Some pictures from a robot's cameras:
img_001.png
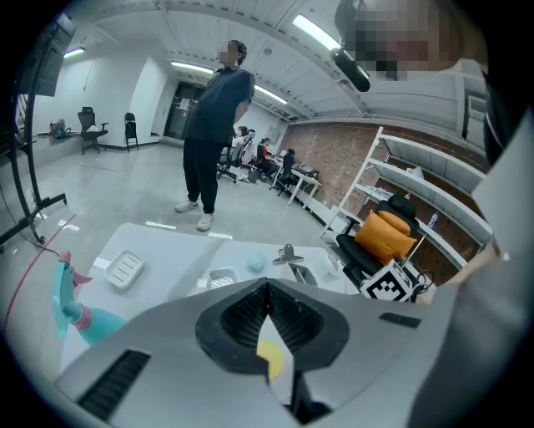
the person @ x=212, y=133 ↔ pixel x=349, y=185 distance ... 2.60 metres
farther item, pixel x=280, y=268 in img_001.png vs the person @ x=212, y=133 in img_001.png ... The person @ x=212, y=133 in img_001.png
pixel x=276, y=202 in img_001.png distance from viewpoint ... 2.65 metres
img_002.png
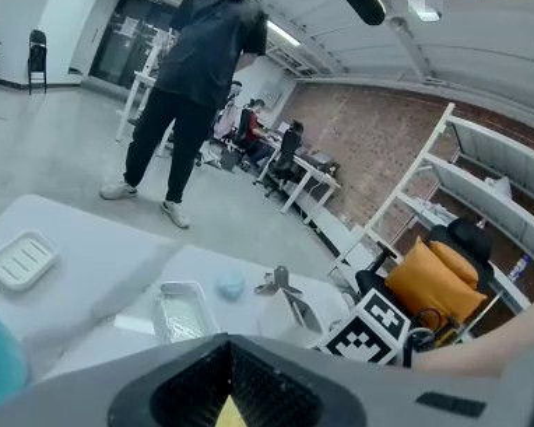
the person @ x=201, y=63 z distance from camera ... 0.93 metres
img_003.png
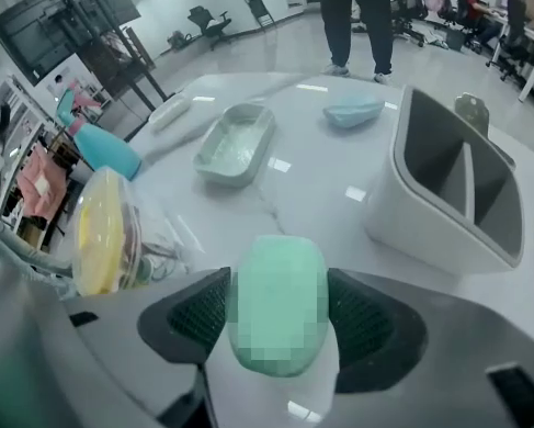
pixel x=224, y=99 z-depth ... 0.29 metres
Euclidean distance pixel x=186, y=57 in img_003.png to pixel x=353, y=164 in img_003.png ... 4.23 metres
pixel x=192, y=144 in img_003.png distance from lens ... 0.26 metres
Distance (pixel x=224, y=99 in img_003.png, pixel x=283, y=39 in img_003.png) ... 2.56 metres
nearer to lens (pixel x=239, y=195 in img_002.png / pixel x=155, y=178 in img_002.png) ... Pixel x=155, y=178 in img_002.png
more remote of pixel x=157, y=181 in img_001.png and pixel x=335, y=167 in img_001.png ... Pixel x=335, y=167 in img_001.png
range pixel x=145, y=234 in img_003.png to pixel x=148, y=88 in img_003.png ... 3.81 metres
